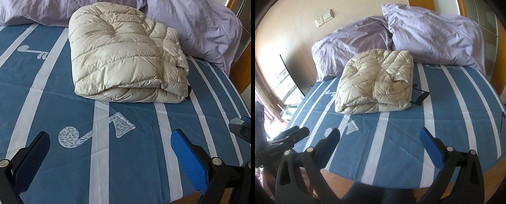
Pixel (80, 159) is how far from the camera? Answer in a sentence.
It's roughly 7.8 in from the lens.
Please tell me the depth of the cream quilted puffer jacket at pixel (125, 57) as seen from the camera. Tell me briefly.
About 9.9 in from the camera.
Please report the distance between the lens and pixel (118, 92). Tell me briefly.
Estimated at 10.4 in.
